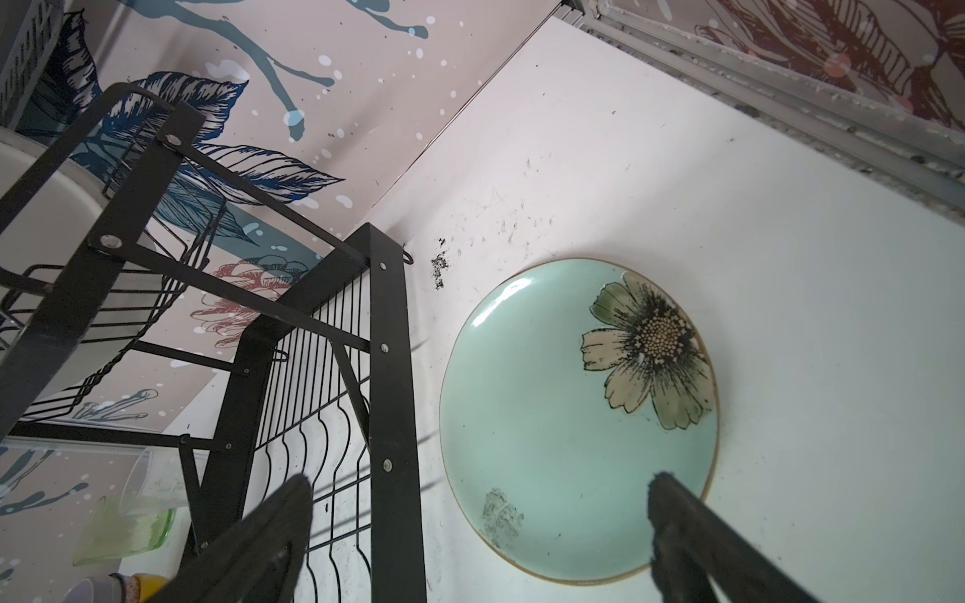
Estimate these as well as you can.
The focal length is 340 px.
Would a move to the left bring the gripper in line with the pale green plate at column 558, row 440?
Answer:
nope
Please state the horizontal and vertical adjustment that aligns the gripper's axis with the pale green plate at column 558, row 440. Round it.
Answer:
6 cm to the right / 10 cm down
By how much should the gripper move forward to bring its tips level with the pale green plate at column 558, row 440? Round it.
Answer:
approximately 10 cm
